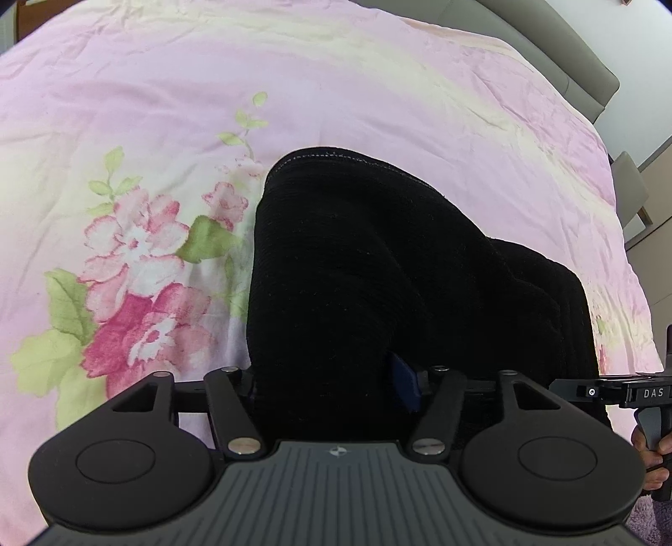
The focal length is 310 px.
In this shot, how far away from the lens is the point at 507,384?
0.265ft

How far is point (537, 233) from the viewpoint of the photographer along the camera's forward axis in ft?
1.34

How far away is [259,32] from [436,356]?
0.52 metres

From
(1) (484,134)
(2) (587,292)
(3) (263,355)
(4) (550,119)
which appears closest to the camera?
(3) (263,355)

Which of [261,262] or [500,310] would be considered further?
[500,310]

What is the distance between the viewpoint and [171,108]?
0.23 meters

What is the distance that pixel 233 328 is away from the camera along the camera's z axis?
174mm

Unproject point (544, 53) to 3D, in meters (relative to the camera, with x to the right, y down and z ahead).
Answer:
(0.881, -0.966, 0.829)

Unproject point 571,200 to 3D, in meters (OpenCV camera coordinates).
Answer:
(0.566, -0.194, 0.579)

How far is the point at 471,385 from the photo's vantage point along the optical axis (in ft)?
0.30

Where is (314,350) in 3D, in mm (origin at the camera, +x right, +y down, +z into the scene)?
(-9, 27, 117)

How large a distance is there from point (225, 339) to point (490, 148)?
527 millimetres

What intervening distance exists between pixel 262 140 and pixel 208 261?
0.14 m

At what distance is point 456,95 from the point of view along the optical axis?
0.53m

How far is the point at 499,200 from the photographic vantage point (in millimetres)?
393

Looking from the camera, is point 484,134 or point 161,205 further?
point 484,134

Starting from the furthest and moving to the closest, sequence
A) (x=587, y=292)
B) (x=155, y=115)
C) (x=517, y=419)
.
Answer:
(x=587, y=292), (x=155, y=115), (x=517, y=419)

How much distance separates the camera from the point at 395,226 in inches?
6.40

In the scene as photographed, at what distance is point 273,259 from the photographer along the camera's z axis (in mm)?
139

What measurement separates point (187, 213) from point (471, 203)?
1.032 ft

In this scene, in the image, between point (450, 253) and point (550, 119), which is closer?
point (450, 253)

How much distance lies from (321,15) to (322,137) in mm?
453
